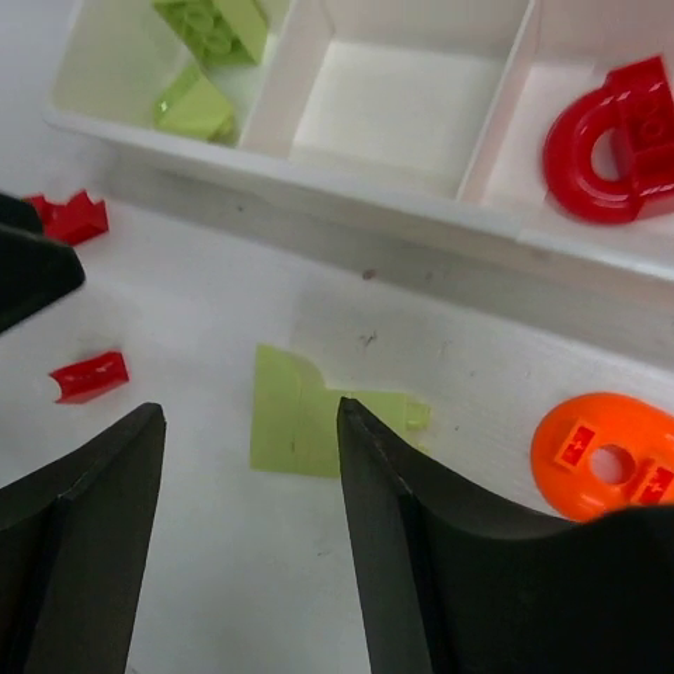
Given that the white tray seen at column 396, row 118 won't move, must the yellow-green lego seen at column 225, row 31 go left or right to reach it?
Right
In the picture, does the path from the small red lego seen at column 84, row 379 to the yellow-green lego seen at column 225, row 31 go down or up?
Up
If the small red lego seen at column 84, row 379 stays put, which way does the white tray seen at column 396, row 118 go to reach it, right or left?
Left
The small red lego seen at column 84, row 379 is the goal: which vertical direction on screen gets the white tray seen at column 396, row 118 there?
Down
